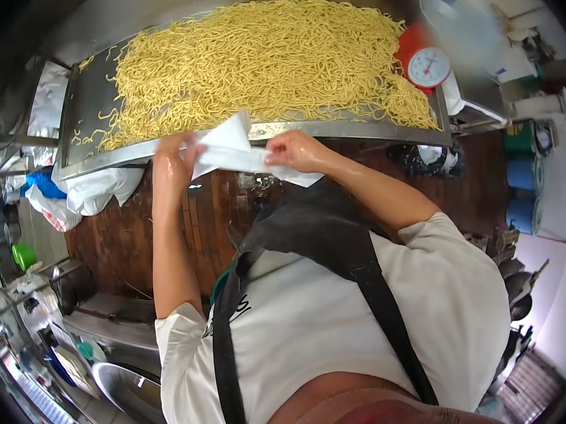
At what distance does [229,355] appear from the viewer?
0.187 m

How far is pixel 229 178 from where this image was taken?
4.979 feet

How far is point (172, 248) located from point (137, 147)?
1.678ft

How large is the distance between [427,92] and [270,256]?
0.920 metres

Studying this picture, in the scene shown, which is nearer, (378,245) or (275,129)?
(378,245)

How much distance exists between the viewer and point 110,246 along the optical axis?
4.845 ft

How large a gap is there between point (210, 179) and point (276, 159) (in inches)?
47.36

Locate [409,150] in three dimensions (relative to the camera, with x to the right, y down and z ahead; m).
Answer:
(0.826, -0.406, 1.219)

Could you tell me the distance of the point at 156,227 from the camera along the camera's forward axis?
1.092 feet

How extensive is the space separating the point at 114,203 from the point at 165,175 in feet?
5.389

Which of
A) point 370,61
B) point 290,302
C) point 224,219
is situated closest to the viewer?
point 290,302

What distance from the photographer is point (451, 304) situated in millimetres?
137

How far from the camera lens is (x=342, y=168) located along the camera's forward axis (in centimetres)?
36.1

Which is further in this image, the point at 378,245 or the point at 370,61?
the point at 370,61

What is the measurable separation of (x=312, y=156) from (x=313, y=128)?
1.051 feet

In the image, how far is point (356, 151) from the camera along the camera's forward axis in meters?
1.497

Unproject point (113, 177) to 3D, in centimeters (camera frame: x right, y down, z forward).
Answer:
(-113.5, -23.3, 112.6)

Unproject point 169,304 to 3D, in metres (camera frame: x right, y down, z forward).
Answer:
(-0.208, 0.168, 0.333)

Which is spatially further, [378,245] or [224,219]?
[224,219]

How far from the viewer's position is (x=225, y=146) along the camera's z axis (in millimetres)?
371

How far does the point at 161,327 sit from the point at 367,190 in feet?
1.417

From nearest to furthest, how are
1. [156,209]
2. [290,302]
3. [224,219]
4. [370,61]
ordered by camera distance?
[290,302] < [156,209] < [370,61] < [224,219]

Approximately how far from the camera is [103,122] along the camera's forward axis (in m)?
0.607
